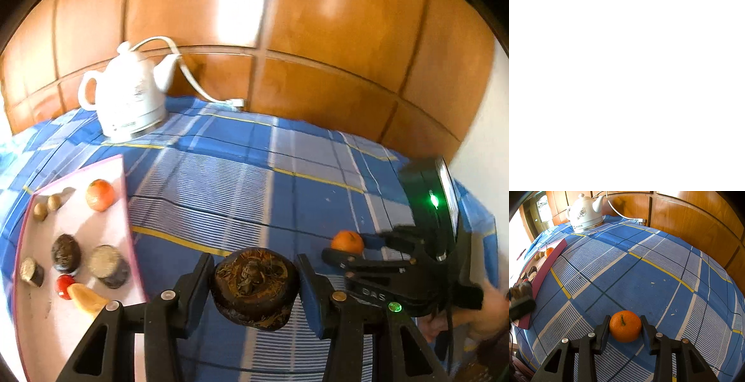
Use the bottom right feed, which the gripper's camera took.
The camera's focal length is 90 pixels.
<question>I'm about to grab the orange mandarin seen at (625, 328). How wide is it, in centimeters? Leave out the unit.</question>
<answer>3.6</answer>
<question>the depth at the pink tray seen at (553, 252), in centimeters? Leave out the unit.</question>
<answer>17.7</answer>
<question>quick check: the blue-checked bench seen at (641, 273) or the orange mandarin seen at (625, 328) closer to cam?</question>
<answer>orange mandarin</answer>
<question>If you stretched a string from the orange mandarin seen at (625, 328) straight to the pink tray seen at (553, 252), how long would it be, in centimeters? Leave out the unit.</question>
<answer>27.2</answer>
